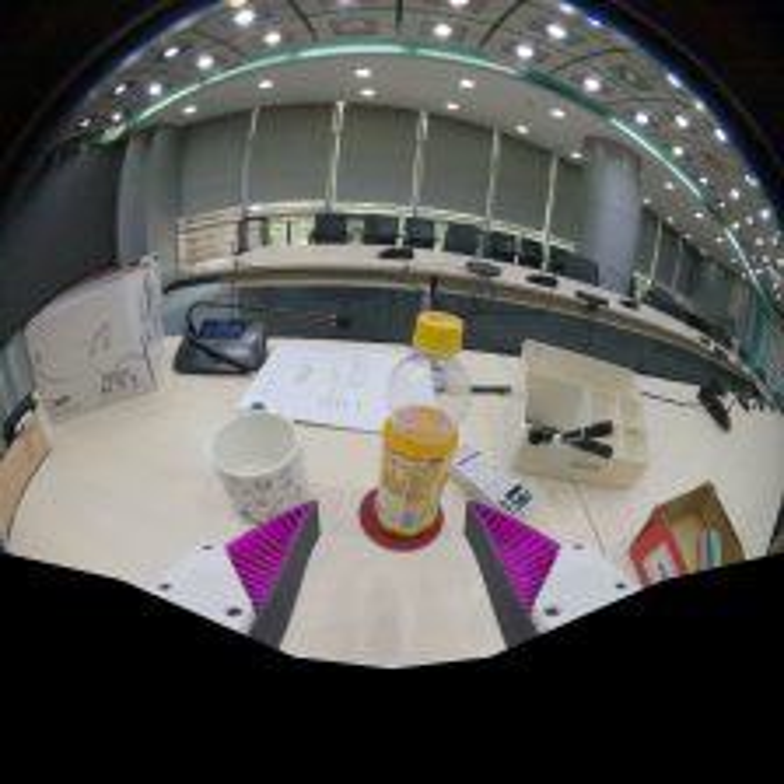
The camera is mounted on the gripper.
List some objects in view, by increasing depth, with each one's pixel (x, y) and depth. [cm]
- orange juice bottle: [428, 390], 19.2 cm
- red round coaster: [404, 544], 27.8 cm
- white mug: [257, 460], 33.1 cm
- beige desk organizer: [554, 386], 39.9 cm
- white paper sheet: [334, 386], 48.4 cm
- black office chair: [575, 267], 270.0 cm
- black office chair: [330, 229], 397.8 cm
- black office chair: [376, 229], 415.1 cm
- black office chair: [463, 239], 431.3 cm
- black office chair: [418, 232], 441.8 cm
- black office chair: [502, 246], 467.8 cm
- black office chair: [530, 253], 494.2 cm

